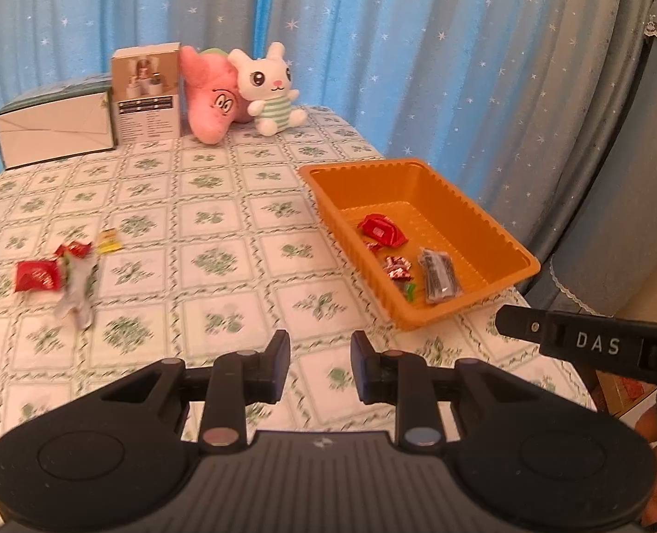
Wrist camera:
**Estimate depth: pixel [432, 266].
Options: 695 mm | 403 mm**
403 mm

**I'd like to know how much farther pixel [205, 267] is than pixel [466, 491] from where the camera is.
Options: 334 mm | 600 mm**
334 mm

**Let me know whether pixel [297, 287] is farther from the camera than 200 mm.
Options: Yes | No**
Yes

**Find the depth of pixel [569, 13].
Options: 655 mm | 374 mm**
655 mm

